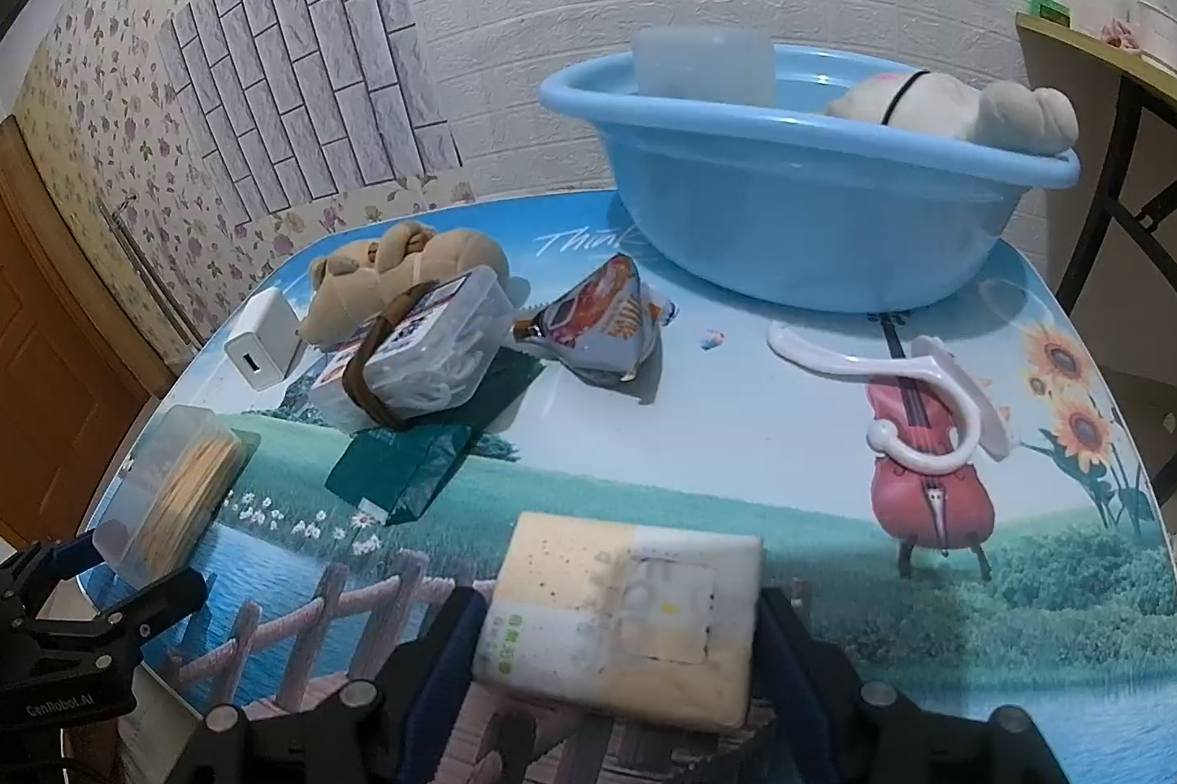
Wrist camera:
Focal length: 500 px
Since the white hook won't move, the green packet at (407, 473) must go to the right in the image to meet it.
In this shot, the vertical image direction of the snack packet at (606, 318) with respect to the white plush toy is down.
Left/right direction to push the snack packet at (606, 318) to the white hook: right.
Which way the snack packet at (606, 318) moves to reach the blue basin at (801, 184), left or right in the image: right.
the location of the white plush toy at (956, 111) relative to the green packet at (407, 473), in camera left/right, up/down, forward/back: 19.4 cm to the right, 13.0 cm up and 4.8 cm back
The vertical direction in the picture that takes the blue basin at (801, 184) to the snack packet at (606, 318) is down.
